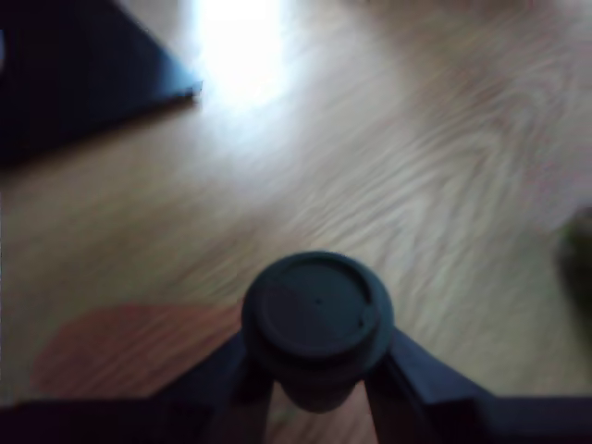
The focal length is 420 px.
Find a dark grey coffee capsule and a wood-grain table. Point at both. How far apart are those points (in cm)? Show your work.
Dark grey coffee capsule: at (316, 320), depth ≈ 8.7 cm
Wood-grain table: at (388, 166), depth ≈ 22.0 cm
Gap in the image plane ≈ 6.7 cm
Depth gap = 22.0 − 8.7 = 13.3 cm
Total distance = √(gap in the image plane² + depth gap²) = √(6.7² + 13.3²) = 14.9 cm
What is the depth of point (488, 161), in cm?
23.2
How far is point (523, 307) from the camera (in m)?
0.18
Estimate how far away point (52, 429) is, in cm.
5.5
